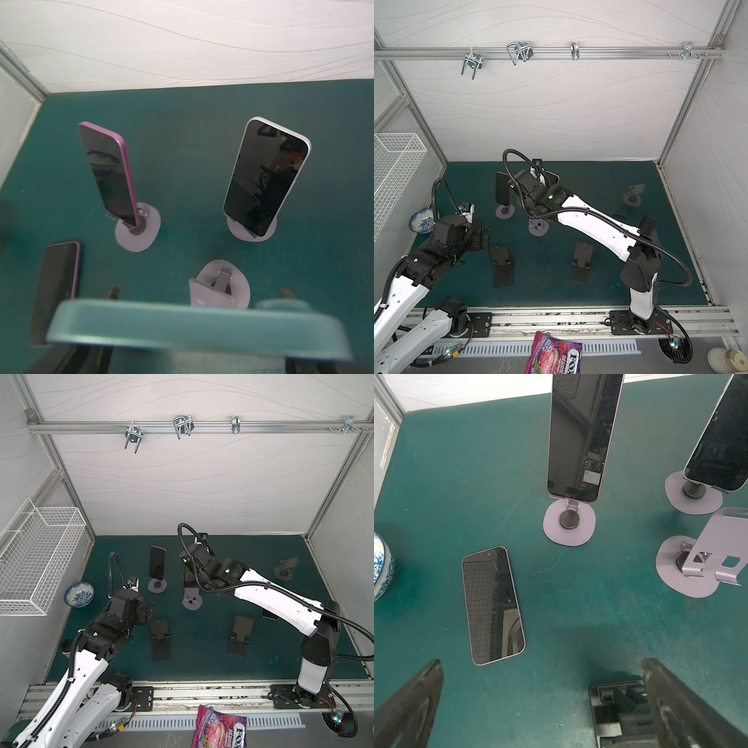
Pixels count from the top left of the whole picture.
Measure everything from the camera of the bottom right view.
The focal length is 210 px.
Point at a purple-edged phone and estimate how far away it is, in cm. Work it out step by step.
Position in the image: (493, 605)
Edges: (482, 551), (500, 659)
Size in pixels = sqrt((500 - 482)**2 + (659 - 551)**2) = 109 px
Actual size ~ 14.9 cm
Depth = focal length * actual size / size in pixels = 210 * 14.9 / 109 = 28.7 cm
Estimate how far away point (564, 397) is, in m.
0.184
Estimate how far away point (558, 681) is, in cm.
25.3
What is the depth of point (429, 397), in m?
0.459
